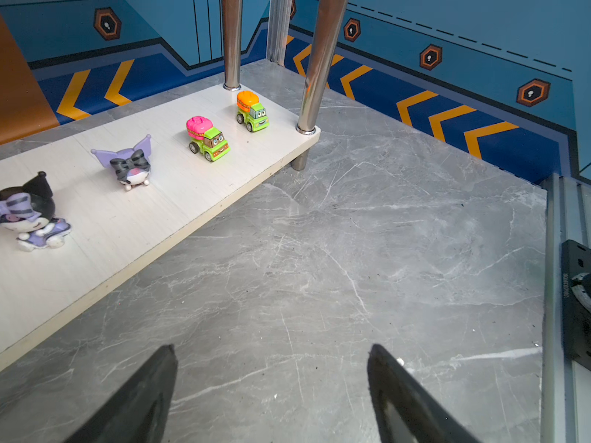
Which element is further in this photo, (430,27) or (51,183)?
(430,27)

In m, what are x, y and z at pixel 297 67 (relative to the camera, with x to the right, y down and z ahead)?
(0.000, -0.440, 0.751)

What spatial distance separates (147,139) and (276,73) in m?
0.522

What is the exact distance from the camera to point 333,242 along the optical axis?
339 millimetres

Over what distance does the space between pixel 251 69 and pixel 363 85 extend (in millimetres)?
300

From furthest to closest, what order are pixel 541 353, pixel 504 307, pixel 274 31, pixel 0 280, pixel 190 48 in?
pixel 274 31 → pixel 190 48 → pixel 504 307 → pixel 541 353 → pixel 0 280

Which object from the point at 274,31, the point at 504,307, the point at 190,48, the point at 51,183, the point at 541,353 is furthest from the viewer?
the point at 274,31

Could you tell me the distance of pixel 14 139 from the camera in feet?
1.188

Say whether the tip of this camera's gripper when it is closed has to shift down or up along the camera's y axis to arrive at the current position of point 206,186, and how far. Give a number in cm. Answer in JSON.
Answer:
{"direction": "up", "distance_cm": 8.6}

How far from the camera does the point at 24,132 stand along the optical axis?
0.368m

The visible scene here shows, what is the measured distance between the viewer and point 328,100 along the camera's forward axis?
23.65 inches

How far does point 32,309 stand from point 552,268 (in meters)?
0.593

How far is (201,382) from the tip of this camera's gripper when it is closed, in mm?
163

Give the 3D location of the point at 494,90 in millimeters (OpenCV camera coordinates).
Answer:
(401, -250, 545)

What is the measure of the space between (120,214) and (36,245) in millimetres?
64

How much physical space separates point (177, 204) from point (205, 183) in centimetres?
4.0

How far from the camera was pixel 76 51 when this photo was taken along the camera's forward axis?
1.232 ft

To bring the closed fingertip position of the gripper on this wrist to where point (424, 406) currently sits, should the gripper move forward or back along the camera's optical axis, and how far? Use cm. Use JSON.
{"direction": "back", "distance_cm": 2.5}

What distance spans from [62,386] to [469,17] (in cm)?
79.0

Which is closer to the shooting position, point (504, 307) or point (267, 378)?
point (267, 378)

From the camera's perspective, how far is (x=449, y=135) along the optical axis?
62.9cm

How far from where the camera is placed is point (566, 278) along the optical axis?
1.231 ft

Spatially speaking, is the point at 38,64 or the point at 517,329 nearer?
the point at 517,329

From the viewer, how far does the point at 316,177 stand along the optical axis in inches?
16.28

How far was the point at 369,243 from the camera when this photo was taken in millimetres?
350

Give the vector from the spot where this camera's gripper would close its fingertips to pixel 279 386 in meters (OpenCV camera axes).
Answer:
(-0.005, 0.090, 0.132)

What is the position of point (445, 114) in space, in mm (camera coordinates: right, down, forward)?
(344, -233, 612)
